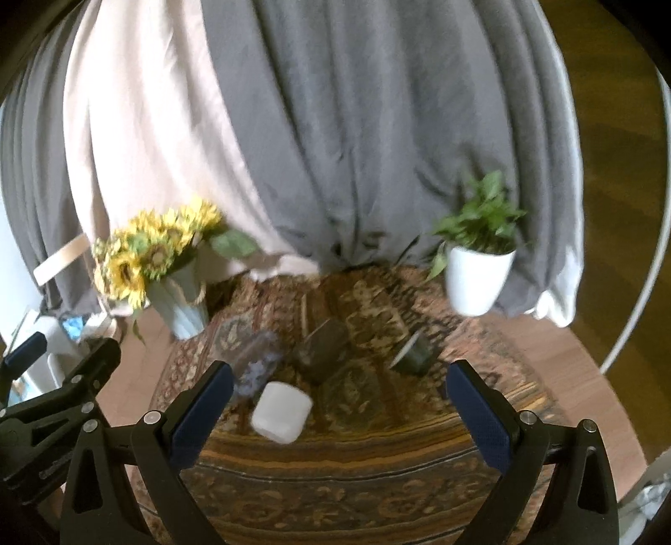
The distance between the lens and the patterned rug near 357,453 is 28.1 centimetres.
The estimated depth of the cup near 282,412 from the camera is 28.7 centimetres.
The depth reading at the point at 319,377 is 37.3 centimetres.
